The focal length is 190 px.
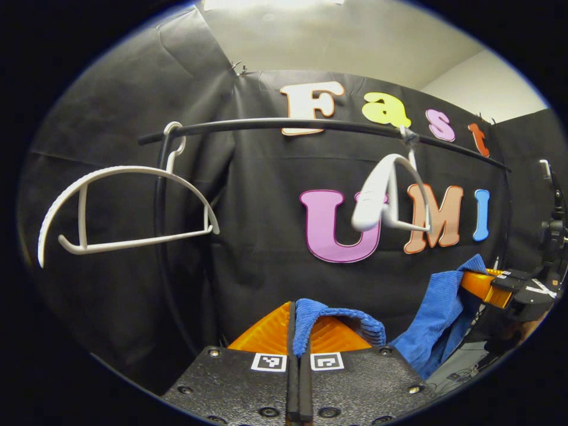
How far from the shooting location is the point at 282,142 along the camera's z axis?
0.65m

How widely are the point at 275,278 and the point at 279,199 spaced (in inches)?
12.55

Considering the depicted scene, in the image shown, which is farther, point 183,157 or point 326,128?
point 183,157

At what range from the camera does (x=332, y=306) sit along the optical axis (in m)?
0.62

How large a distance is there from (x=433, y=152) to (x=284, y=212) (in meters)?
0.69

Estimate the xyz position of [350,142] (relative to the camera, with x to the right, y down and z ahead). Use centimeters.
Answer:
(23.7, -29.1, 61.4)

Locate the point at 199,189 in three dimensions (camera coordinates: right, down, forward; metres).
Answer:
(-0.241, -0.076, 0.498)

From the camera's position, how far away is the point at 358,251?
61.7 centimetres

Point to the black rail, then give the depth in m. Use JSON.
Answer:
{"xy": [287, 124], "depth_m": 0.224}

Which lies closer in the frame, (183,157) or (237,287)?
(183,157)

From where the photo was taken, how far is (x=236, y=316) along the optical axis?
0.60 meters

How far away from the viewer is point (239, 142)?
0.65 m

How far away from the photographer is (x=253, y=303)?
62.0cm

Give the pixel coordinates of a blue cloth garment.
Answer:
(307, 314)

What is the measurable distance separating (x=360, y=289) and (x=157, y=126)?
0.83 meters

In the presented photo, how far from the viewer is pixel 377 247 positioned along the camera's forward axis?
1.987 ft

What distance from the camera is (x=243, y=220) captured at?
2.122 feet

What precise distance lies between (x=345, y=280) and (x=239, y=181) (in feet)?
1.81

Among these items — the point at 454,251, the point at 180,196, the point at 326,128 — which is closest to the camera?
the point at 326,128
